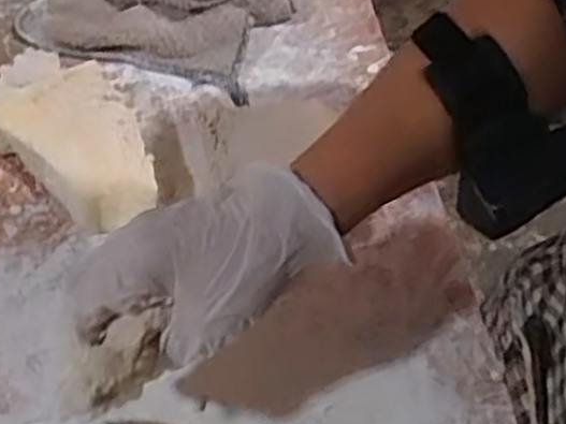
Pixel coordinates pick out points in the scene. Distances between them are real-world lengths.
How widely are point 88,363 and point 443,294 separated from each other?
29.1 centimetres

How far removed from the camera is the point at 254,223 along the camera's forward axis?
0.370m

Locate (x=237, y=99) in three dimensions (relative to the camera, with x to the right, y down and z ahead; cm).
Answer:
(-3.8, -9.3, 65.9)

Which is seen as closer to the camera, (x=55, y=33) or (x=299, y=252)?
(x=299, y=252)

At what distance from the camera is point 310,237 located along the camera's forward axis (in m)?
0.374

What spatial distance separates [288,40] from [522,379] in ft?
1.178

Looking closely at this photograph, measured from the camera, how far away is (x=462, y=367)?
1.763ft

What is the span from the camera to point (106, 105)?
1.941 feet

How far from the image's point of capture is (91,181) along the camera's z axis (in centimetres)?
55.1

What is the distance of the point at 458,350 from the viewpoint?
54.3cm

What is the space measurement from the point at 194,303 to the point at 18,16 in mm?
452

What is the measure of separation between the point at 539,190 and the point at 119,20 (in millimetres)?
401

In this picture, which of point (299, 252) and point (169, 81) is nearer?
point (299, 252)

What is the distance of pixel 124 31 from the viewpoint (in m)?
0.665

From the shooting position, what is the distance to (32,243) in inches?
22.79

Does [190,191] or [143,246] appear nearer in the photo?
[143,246]

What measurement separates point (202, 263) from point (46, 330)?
225 millimetres

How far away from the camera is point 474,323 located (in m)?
0.552

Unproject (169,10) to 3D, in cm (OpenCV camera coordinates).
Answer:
(-9.5, -16.7, 65.8)

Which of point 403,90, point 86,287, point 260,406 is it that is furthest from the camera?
point 260,406

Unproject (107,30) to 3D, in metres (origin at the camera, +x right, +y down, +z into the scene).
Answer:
(-0.148, -0.153, 0.664)

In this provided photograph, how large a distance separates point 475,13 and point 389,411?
0.250 meters

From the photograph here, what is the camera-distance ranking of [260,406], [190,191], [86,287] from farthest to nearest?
1. [190,191]
2. [260,406]
3. [86,287]
